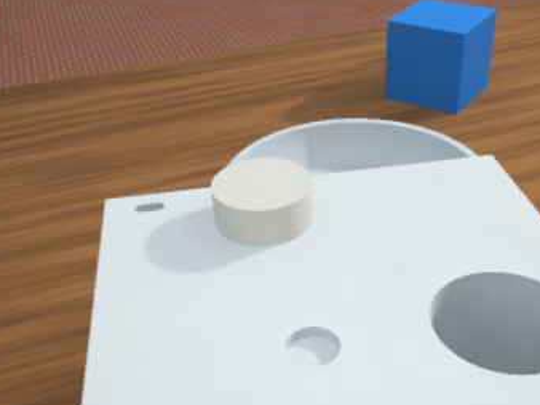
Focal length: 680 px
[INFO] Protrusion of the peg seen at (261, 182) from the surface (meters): 0.012 metres
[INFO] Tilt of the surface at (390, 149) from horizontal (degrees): 67 deg
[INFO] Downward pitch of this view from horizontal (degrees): 33 deg
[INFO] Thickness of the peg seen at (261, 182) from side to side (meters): 0.030 metres
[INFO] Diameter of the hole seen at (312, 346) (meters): 0.014 metres
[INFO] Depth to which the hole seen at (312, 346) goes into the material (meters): 0.003 metres
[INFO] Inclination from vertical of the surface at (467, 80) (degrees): 0 deg
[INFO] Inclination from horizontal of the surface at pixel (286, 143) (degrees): 78 deg
